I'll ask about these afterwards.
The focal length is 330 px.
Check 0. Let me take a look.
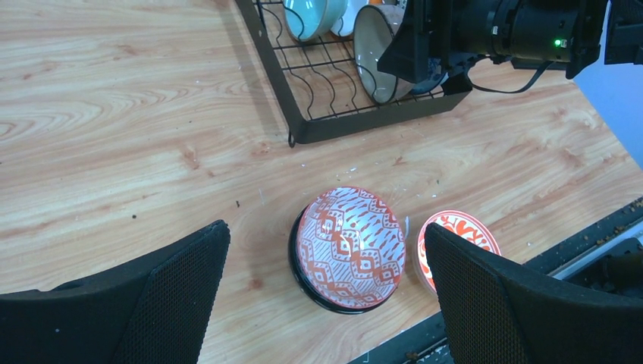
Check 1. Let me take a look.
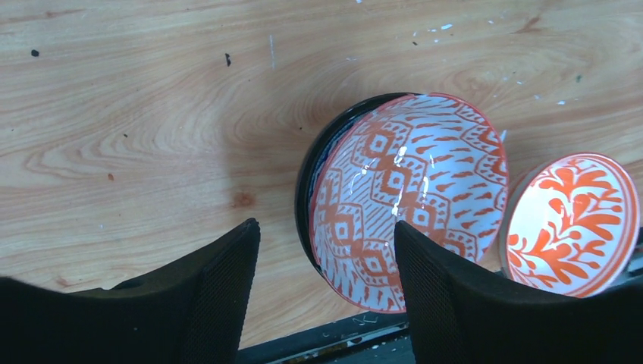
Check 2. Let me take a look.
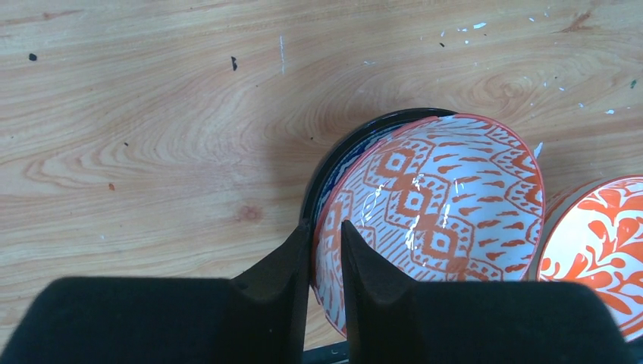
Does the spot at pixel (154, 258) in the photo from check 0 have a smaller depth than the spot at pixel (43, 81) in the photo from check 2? yes
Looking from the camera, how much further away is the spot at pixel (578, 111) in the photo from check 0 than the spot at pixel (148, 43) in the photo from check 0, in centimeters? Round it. 21 centimetres
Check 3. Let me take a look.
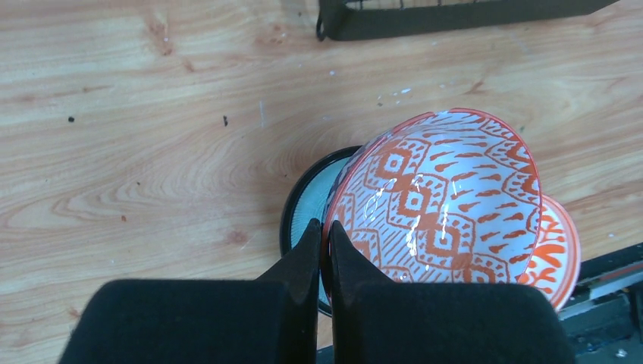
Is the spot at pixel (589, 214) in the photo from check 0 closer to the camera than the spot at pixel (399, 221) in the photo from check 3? no
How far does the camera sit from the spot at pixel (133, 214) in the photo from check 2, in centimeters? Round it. 21 centimetres
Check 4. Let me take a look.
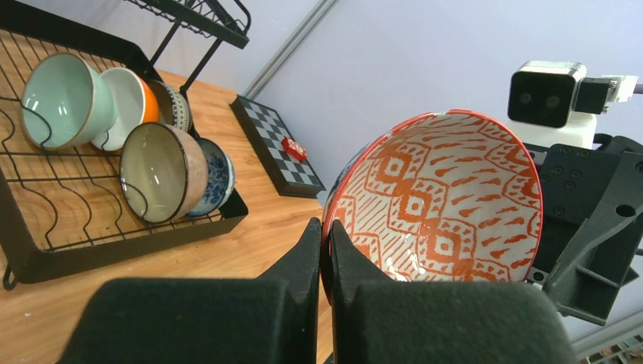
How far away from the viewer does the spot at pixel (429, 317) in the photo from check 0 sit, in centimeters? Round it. 40 centimetres
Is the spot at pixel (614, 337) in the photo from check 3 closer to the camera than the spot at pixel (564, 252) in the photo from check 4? no
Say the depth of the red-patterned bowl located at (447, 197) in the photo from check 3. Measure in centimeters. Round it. 18 centimetres
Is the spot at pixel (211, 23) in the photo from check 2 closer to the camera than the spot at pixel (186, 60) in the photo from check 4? yes
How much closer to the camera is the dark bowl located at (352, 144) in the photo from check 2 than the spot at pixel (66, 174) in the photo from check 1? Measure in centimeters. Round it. 7 centimetres
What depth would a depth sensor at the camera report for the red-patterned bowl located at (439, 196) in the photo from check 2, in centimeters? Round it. 19 centimetres
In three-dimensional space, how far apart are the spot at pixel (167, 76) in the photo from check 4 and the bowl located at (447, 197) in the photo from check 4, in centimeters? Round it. 77 centimetres
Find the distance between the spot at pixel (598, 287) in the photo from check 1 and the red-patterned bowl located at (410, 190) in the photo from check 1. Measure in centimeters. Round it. 17 centimetres
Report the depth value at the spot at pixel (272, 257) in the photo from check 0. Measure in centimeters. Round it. 38 centimetres
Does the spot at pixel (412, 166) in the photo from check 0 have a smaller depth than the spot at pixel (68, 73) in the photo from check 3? no
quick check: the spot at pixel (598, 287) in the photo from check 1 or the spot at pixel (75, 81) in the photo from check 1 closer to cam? the spot at pixel (75, 81) in the photo from check 1
